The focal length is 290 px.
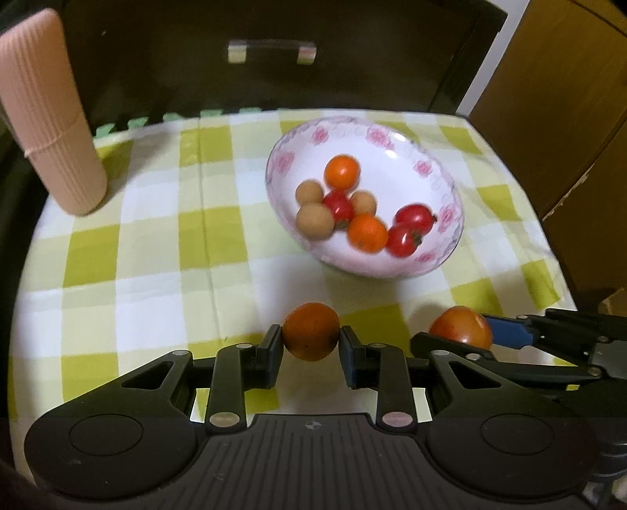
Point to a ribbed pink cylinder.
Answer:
(47, 117)

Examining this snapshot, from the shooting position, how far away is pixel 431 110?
0.348m

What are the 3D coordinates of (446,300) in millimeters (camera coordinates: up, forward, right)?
(-31, 242, 120)

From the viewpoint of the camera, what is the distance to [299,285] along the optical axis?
0.225m

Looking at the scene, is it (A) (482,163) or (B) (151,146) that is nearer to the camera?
(B) (151,146)

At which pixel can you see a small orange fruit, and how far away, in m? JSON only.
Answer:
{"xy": [311, 330], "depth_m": 0.137}

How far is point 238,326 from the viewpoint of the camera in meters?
0.202

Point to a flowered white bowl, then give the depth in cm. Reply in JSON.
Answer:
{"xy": [440, 172], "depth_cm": 26.9}

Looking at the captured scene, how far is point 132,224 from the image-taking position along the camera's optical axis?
219 mm

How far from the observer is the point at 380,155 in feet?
0.954

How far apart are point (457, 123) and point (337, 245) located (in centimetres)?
30.4

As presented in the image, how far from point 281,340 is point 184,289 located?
104 millimetres

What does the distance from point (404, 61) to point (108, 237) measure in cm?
37.0

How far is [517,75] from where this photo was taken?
0.567 metres

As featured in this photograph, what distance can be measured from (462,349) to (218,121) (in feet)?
1.033

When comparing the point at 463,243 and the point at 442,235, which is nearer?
the point at 442,235

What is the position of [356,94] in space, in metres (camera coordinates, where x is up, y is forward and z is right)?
(0.213, 0.319, 0.054)

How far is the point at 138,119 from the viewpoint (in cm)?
27.4

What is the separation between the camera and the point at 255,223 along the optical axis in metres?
0.243

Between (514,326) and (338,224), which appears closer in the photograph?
(514,326)

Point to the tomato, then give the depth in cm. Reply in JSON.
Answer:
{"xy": [463, 327], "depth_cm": 15.3}
